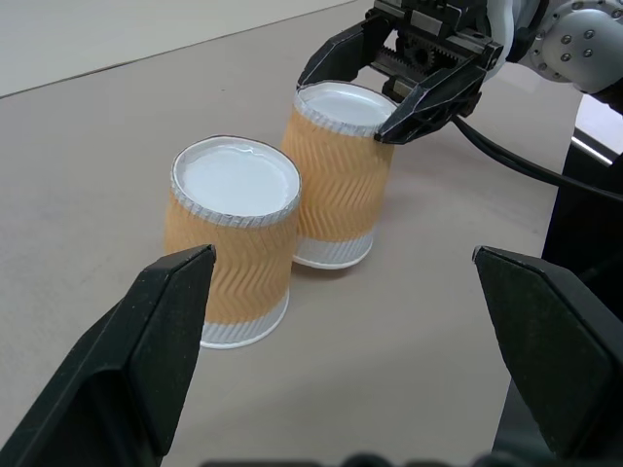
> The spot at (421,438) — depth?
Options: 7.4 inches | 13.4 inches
7.4 inches
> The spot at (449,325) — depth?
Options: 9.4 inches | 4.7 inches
9.4 inches
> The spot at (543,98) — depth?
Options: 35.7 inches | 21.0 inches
21.0 inches
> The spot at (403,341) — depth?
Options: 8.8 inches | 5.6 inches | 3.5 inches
8.8 inches
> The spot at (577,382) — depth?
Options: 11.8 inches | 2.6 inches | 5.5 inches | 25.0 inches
2.6 inches
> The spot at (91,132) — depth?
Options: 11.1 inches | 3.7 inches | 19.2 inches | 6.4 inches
11.1 inches
